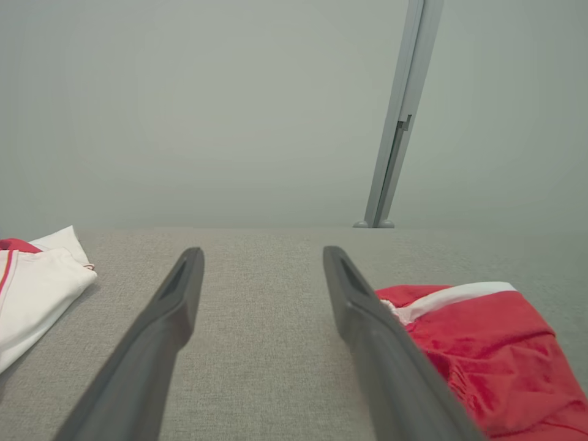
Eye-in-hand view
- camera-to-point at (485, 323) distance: 25 centimeters
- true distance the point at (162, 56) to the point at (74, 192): 38 centimeters
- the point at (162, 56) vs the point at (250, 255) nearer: the point at (250, 255)
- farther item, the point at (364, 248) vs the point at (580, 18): the point at (580, 18)
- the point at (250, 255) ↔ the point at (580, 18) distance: 85 centimeters
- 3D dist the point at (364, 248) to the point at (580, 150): 75 centimeters
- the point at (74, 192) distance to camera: 68 centimeters
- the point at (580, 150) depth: 78 centimeters
